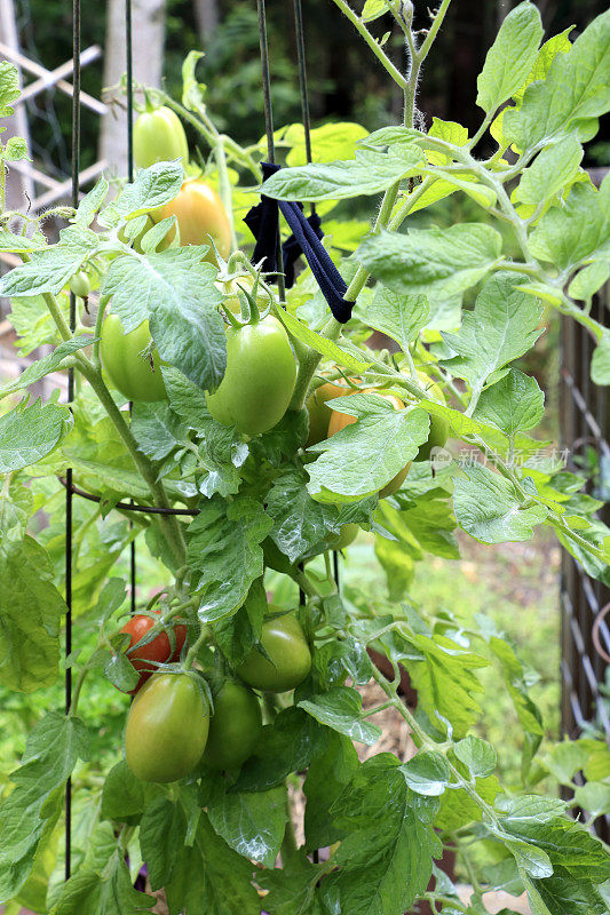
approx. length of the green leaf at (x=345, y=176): 7.7 cm.
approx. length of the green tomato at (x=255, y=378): 6.4 cm.
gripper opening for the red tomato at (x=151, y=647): 3.9 cm.
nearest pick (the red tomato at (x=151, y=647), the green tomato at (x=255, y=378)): The green tomato.
